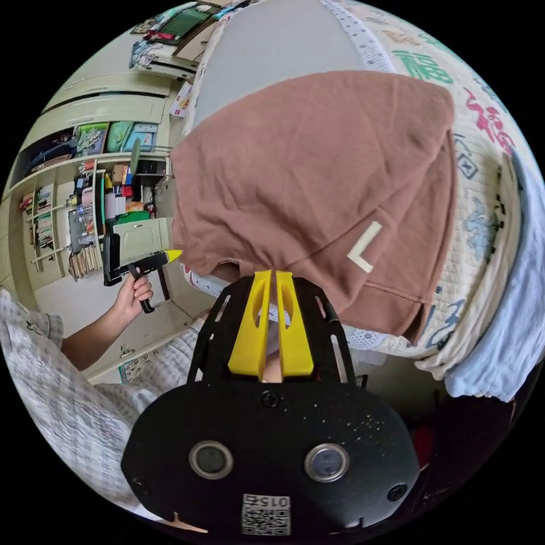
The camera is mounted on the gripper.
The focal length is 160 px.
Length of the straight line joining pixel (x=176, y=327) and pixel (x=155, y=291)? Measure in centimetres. 91.2 centimetres
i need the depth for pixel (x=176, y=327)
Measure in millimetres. 1822 millimetres
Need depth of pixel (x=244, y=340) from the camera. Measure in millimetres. 70 millimetres
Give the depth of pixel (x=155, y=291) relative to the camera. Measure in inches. 88.5 inches
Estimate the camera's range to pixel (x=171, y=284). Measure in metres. 2.172 metres
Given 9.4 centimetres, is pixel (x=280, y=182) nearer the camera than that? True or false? False
